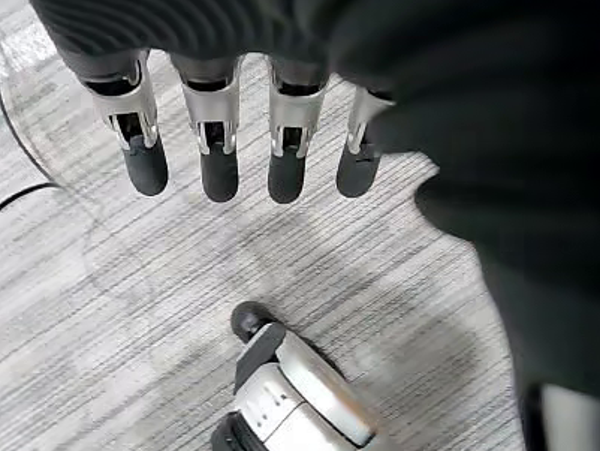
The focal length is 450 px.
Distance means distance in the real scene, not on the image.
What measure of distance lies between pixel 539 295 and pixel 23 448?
2.102 ft

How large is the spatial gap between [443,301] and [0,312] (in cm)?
56.6

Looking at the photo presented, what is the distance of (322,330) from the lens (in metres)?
0.56

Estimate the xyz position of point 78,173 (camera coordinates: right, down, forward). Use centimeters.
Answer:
(-29.5, -7.0, 57.9)

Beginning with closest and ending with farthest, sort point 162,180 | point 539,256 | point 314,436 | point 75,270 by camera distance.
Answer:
1. point 539,256
2. point 162,180
3. point 314,436
4. point 75,270

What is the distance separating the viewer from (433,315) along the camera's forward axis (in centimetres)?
57.7

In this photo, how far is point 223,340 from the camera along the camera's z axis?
550 millimetres

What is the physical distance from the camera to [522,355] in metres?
0.08

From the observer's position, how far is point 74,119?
0.59m

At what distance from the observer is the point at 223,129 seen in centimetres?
16.6

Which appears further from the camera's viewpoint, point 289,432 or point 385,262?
point 385,262

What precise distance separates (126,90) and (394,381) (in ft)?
1.71

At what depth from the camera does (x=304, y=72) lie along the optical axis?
0.12 metres

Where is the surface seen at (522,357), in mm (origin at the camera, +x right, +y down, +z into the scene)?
(39, 23, 82)

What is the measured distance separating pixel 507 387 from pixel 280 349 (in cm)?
39.4

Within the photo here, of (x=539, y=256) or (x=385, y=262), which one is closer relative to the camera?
(x=539, y=256)

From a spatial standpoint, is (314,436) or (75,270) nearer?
(314,436)

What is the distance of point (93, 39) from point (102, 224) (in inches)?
21.15

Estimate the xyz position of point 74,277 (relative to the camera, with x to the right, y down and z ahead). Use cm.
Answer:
(-29.2, 6.7, 55.1)

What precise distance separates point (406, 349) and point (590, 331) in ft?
1.72

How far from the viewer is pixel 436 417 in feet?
1.82

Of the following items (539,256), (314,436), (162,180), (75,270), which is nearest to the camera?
(539,256)

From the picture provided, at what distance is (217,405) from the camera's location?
53.6cm
